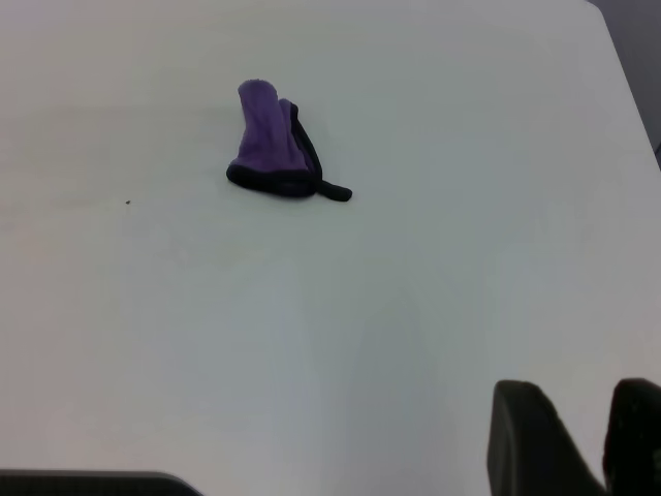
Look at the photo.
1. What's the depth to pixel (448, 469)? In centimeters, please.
46.0 centimeters
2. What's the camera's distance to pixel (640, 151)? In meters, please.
0.636 meters
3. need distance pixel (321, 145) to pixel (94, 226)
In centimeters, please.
22.9 centimeters
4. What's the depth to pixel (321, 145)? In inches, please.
24.8 inches
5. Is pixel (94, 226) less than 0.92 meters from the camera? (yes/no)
yes
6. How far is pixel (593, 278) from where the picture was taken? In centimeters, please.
55.2 centimeters
